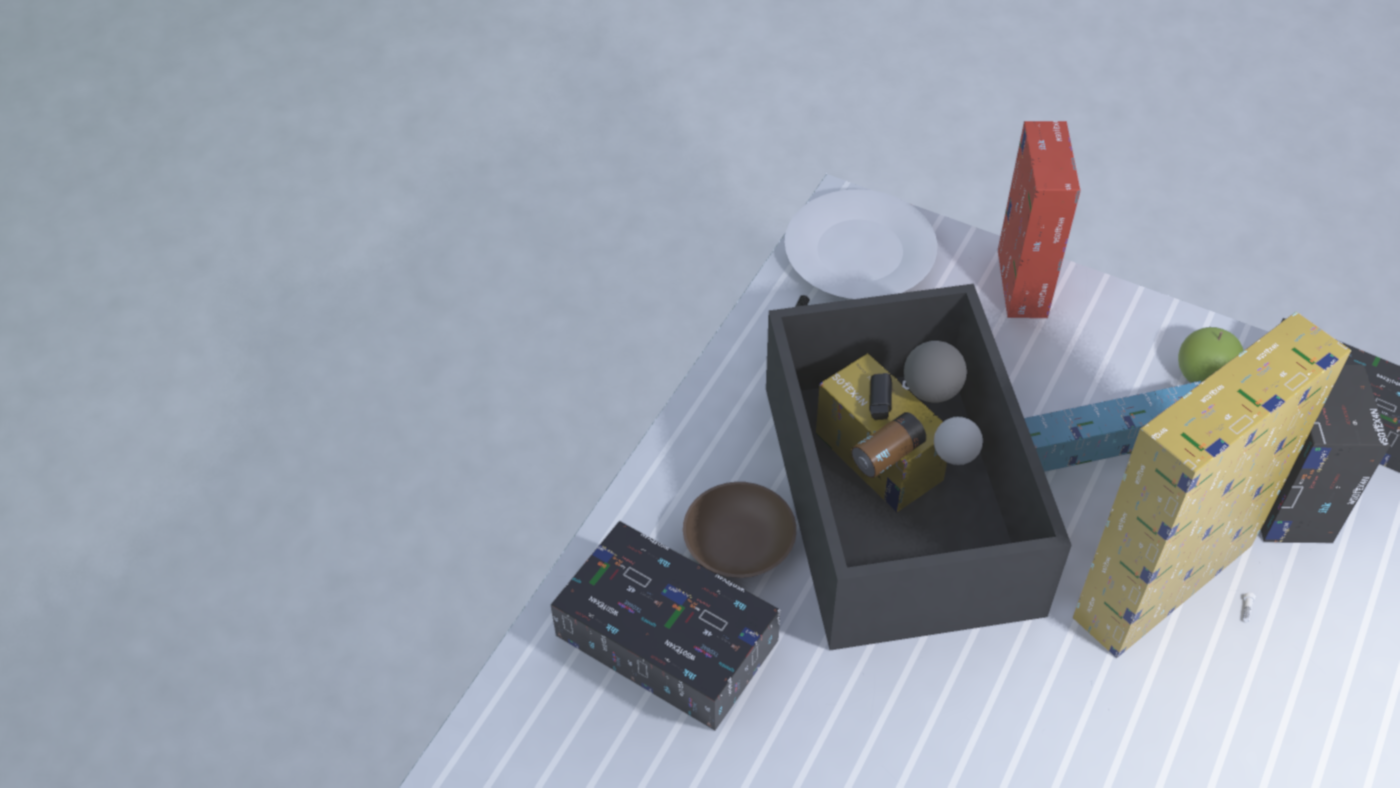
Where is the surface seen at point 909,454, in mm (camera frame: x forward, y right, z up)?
(1375, 190, -55)

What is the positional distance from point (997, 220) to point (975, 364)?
3.824 ft

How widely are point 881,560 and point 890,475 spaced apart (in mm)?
79

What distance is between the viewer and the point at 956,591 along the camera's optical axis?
1299mm

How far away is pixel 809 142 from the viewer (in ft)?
8.800

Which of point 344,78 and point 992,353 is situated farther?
point 344,78

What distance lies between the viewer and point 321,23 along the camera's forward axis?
290.4cm

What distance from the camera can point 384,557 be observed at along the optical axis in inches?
84.97

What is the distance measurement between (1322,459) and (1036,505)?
247 mm

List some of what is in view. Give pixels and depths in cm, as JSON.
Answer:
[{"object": "box", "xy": [857, 423], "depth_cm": 140.5}]

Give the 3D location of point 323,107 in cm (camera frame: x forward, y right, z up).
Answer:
(275.4, -68.3, 51.9)

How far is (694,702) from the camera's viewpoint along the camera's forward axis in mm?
1281

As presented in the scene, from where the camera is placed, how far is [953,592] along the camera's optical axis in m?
1.299

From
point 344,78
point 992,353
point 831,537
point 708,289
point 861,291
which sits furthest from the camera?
point 344,78

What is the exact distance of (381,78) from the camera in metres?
2.802

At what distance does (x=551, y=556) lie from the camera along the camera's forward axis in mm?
2156

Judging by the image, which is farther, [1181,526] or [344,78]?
[344,78]

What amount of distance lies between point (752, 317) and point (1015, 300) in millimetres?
271
